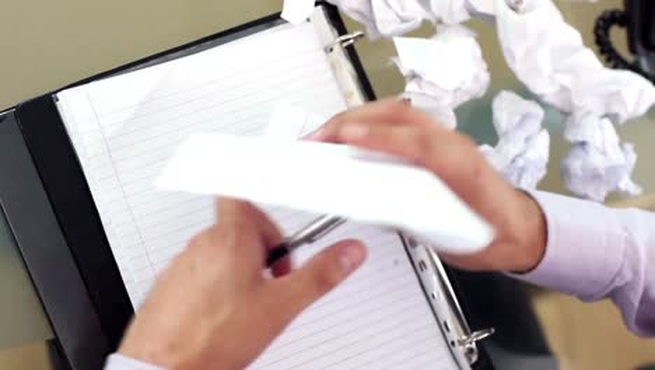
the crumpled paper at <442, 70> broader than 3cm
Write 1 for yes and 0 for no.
1
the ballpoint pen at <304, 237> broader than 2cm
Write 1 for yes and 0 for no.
0
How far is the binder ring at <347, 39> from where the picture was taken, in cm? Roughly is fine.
Depth: 99cm.
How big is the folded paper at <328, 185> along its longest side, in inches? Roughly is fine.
Roughly 7in at its longest.
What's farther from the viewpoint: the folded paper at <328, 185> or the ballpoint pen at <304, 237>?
The ballpoint pen lies farther out.
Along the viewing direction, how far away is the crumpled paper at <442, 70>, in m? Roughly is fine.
It's 0.97m away.
